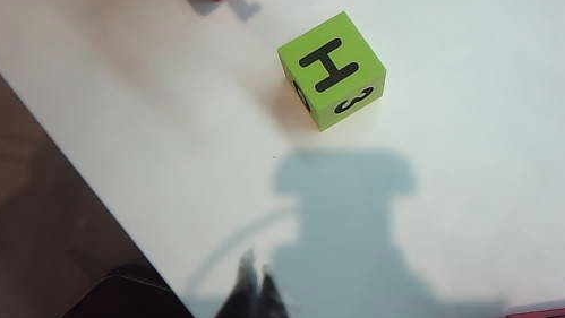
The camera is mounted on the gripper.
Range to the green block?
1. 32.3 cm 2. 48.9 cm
1.
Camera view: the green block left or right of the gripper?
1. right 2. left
1.
